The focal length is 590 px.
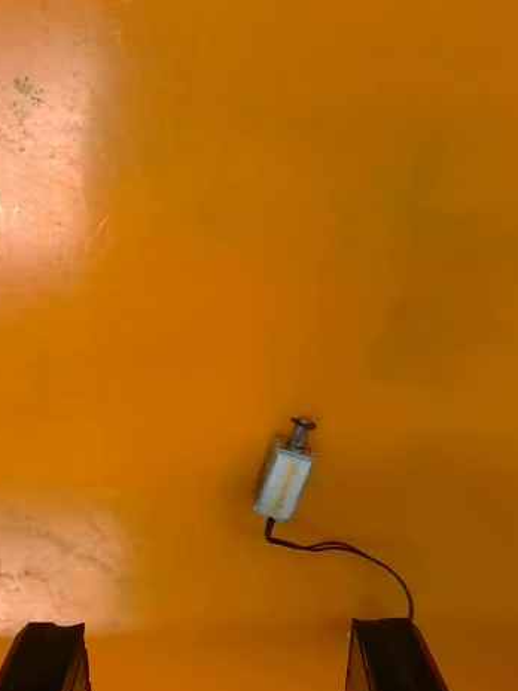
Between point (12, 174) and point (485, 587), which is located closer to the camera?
point (12, 174)

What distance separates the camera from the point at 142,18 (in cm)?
13.9

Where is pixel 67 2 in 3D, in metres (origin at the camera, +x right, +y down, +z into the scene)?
(-0.045, -0.081, 0.137)

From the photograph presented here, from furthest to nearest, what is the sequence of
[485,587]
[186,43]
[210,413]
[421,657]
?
[485,587]
[210,413]
[186,43]
[421,657]

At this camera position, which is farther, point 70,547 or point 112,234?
point 70,547

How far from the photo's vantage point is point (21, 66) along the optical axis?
139 mm

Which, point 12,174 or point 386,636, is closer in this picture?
point 386,636

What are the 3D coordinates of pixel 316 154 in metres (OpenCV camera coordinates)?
(0.014, -0.048, 0.149)

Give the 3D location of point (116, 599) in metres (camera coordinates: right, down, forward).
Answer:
(-0.044, 0.079, 0.176)

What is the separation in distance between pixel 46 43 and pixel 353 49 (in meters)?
0.074

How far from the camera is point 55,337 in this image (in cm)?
15.5

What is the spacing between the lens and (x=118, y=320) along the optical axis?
0.155 metres

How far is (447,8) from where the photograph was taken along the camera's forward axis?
14.4 cm

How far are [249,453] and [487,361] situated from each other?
7.1 centimetres

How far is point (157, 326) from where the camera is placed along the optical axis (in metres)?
0.157

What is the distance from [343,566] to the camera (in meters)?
0.178

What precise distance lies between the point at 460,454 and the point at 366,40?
11.4 centimetres

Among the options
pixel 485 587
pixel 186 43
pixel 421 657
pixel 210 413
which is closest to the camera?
pixel 421 657

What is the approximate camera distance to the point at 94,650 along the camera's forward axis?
0.179 m

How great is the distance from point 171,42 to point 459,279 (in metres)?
0.094

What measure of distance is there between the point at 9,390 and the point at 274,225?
8.5 centimetres

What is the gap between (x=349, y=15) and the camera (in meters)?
0.142
